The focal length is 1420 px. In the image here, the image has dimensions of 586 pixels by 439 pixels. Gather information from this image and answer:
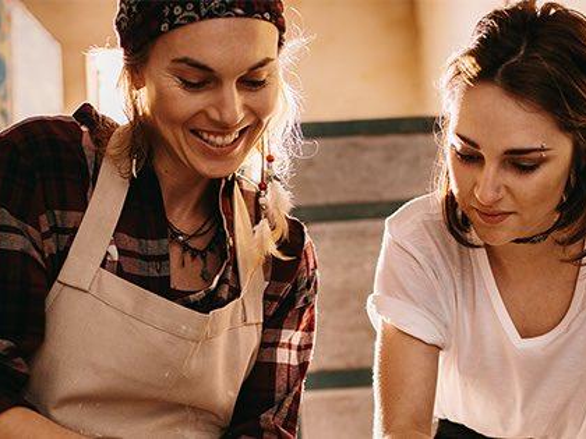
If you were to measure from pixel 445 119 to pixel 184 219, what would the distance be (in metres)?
0.46

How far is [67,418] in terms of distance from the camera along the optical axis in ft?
5.54

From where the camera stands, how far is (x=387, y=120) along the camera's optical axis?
382 cm

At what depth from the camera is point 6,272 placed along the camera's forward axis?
1621mm

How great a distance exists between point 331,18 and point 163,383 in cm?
544

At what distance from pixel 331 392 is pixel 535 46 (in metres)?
1.87

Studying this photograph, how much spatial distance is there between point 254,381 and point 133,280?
0.25 m

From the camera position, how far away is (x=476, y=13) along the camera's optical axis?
16.4 feet

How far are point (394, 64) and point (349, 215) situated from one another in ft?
10.9

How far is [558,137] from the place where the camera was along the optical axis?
196cm

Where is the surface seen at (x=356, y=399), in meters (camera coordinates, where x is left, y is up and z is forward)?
(-0.16, -0.47, 3.68)

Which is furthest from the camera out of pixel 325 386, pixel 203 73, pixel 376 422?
pixel 325 386

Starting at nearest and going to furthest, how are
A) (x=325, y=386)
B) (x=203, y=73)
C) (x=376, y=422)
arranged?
(x=203, y=73)
(x=376, y=422)
(x=325, y=386)

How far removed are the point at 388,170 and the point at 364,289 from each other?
33 cm

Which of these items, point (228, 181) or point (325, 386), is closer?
point (228, 181)

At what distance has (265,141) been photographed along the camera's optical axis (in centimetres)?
184

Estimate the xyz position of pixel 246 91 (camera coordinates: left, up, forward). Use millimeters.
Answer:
(56, 154, 1702)

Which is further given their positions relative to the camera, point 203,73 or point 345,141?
point 345,141

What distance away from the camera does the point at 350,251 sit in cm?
377

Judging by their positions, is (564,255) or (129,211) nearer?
(129,211)

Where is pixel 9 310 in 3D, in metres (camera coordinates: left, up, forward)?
(0.32, -0.10, 1.63)

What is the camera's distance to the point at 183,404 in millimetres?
1777

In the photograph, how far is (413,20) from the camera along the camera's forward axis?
706 centimetres
